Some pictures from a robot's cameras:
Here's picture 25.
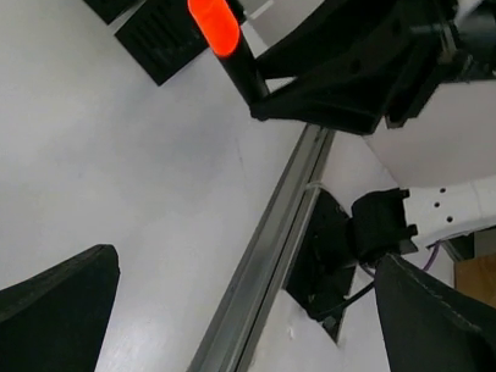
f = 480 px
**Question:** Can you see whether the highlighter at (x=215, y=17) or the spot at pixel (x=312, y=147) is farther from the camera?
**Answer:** The spot at pixel (x=312, y=147)

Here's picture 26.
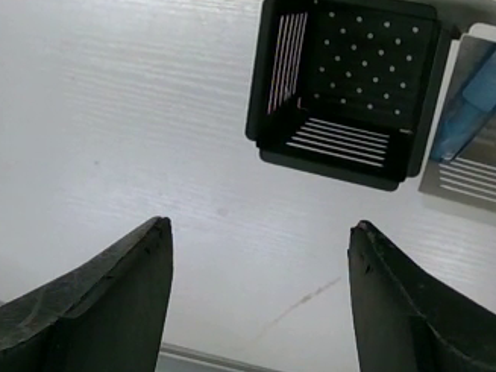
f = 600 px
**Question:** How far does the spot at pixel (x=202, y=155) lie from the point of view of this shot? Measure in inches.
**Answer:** 16.4 inches

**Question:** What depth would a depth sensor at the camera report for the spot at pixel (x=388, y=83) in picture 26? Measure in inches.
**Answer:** 14.3 inches

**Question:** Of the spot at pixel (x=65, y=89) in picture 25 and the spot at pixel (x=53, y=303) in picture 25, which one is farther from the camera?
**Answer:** The spot at pixel (x=65, y=89) in picture 25

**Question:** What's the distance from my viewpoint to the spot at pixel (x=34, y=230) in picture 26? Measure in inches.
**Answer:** 18.8 inches

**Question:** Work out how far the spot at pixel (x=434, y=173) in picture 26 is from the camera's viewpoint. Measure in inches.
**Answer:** 12.0 inches

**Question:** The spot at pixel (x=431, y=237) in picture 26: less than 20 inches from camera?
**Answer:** Yes

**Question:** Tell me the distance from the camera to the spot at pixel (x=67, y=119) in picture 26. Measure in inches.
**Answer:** 17.2 inches

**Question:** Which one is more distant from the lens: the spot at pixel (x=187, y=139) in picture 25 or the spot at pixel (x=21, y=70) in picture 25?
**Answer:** The spot at pixel (x=187, y=139) in picture 25

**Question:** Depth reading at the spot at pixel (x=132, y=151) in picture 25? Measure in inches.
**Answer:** 19.9 inches

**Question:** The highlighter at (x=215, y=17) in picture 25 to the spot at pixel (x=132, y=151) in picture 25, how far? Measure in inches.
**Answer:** 11.2 inches

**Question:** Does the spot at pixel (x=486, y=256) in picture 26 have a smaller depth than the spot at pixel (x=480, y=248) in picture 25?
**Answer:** Yes

